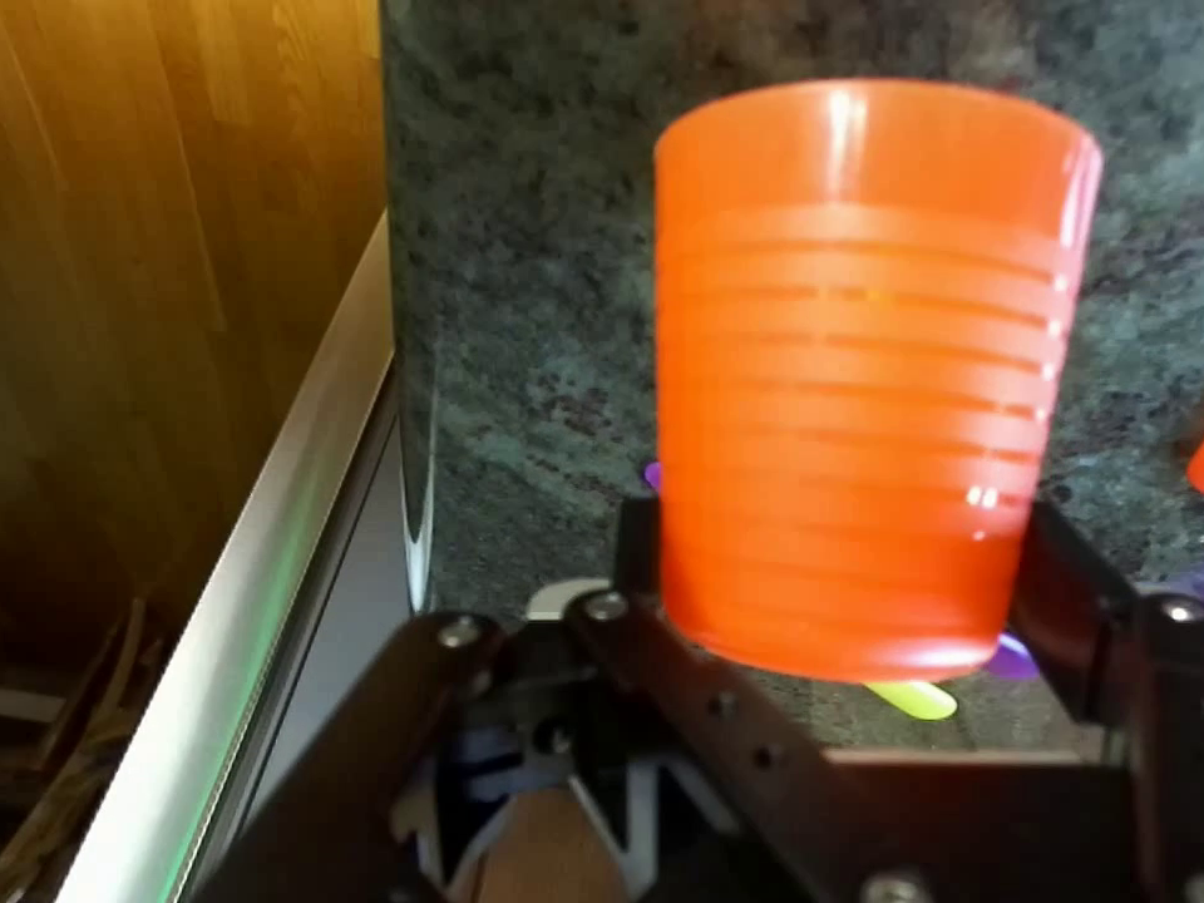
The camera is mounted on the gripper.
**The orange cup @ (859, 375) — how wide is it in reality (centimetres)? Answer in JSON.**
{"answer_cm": 6.3}

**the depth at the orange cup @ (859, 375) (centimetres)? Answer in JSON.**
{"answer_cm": 12.7}

